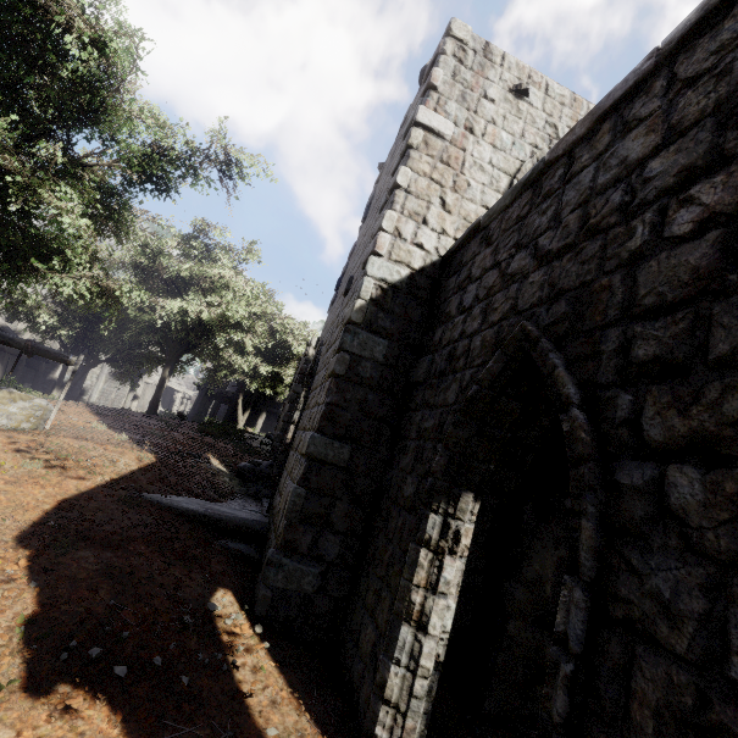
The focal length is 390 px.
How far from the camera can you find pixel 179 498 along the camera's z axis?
284 inches

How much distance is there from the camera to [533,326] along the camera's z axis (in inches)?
129

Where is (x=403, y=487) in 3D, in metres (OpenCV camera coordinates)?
(0.42, 1.46, 4.78)

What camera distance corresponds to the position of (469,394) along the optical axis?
12.5 ft

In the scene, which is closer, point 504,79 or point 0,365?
point 504,79

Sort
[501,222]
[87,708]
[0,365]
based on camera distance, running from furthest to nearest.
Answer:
[0,365] → [501,222] → [87,708]

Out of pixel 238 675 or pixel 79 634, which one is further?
pixel 238 675

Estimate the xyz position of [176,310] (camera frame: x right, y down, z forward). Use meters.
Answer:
(-6.90, -2.09, 14.01)

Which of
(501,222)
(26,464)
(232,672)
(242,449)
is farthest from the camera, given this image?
(242,449)

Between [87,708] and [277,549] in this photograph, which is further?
[277,549]

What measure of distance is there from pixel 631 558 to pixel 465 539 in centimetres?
211

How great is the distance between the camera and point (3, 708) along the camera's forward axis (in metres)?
2.86

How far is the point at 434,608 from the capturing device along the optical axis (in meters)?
3.52

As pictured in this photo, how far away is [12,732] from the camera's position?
2750 mm

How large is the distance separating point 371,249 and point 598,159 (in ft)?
11.5

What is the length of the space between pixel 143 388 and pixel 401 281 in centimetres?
3768

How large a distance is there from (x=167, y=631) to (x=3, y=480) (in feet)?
12.1

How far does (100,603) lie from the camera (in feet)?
13.3

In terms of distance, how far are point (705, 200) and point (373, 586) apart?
4614 millimetres

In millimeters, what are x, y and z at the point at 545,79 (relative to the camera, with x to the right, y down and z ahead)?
(3452, -5633, 7737)

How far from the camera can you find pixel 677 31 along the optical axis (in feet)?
9.38

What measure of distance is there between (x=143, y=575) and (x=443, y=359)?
14.7ft

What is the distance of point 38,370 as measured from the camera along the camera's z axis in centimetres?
2126
